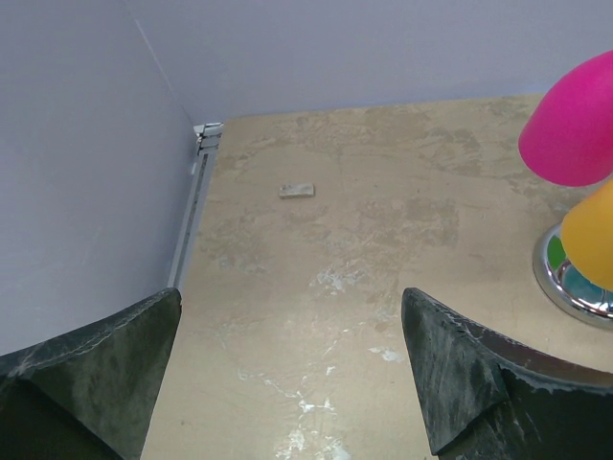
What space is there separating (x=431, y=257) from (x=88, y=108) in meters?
0.476

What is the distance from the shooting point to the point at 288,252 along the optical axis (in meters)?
0.542

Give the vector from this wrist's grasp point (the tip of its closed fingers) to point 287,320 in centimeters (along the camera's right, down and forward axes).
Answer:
(-2.3, 9.0, 34.1)

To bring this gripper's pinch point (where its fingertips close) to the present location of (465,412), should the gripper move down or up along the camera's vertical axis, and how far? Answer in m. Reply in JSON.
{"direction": "down", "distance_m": 0.019}

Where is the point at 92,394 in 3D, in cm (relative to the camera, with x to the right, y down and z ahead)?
(-5.1, 3.8, 8.6)

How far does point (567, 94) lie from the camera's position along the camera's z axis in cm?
28.8

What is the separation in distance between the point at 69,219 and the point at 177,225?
230mm

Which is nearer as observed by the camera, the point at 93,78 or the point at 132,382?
the point at 132,382

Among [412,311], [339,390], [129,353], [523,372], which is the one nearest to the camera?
[523,372]

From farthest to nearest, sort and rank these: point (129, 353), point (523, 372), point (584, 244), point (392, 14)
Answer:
point (392, 14) → point (584, 244) → point (129, 353) → point (523, 372)

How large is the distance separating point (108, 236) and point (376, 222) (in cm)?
36.3

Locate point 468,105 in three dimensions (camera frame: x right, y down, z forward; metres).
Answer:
(0.273, -0.220, 0.640)

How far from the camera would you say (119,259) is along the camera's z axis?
492 mm

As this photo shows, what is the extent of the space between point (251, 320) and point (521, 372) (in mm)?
453

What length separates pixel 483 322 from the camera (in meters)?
0.449

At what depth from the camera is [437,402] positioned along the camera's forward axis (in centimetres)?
10.9

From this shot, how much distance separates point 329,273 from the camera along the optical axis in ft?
1.691

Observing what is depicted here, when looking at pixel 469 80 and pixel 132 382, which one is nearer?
pixel 132 382

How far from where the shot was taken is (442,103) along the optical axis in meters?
0.654

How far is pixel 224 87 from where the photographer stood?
66.6 centimetres

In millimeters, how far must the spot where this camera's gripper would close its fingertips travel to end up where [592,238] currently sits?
251

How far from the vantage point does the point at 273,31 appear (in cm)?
57.7

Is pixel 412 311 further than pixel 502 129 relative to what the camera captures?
No

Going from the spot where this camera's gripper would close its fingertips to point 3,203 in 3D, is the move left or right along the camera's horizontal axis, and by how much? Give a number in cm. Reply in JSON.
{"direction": "left", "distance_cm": 27.3}

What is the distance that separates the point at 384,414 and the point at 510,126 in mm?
488

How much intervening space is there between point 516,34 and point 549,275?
1.238 ft

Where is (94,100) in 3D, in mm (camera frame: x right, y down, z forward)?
(-273, -167, 463)
